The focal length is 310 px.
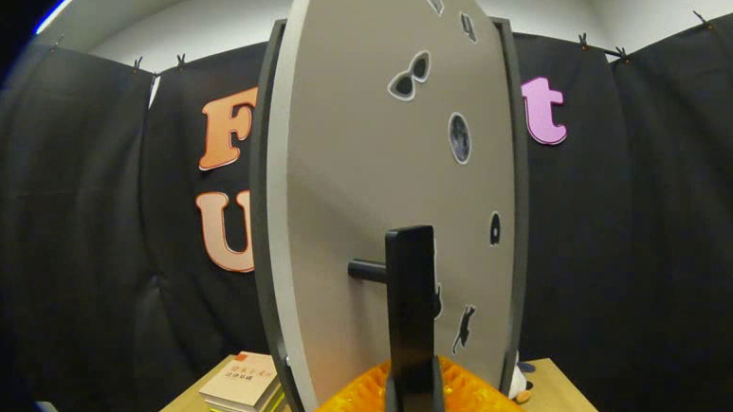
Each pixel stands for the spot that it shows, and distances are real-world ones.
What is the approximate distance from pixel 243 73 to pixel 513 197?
1083 mm

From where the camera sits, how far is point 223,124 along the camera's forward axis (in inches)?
39.05

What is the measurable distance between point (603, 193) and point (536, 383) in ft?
2.443

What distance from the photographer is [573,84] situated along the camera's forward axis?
2.832ft

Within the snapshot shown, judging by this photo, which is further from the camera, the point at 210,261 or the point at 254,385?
the point at 210,261

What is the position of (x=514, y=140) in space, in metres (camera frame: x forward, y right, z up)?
(0.396, 0.204, 0.111)

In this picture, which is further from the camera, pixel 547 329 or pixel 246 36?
pixel 246 36

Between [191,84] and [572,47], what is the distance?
4.993 feet

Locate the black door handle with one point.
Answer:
(410, 323)

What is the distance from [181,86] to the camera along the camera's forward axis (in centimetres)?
105.4

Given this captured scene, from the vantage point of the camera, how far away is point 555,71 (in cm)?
87.5

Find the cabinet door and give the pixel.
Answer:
[360,191]

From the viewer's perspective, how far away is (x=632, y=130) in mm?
816

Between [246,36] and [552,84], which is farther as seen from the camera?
[246,36]

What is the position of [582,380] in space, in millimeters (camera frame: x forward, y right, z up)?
(791, 806, -766)

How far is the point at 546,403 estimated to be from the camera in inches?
20.37

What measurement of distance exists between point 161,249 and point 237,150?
0.504 meters

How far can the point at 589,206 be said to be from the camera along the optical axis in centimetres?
84.1

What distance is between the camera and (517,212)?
1.267 ft
